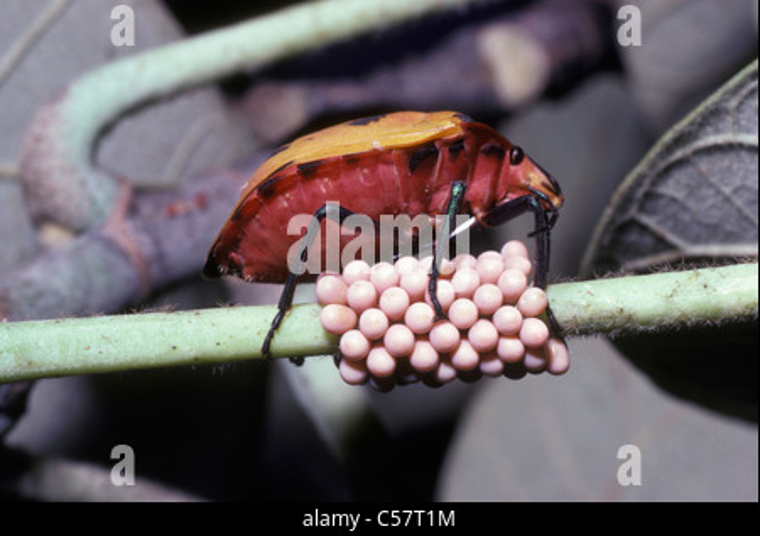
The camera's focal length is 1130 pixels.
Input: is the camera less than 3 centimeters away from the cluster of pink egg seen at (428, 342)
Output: No
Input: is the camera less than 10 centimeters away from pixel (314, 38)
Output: Yes
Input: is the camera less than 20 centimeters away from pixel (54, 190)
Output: Yes
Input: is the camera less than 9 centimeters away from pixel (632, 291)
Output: Yes
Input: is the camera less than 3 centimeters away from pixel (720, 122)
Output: No
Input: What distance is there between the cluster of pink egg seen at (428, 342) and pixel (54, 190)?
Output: Straight line: 1.5 inches.
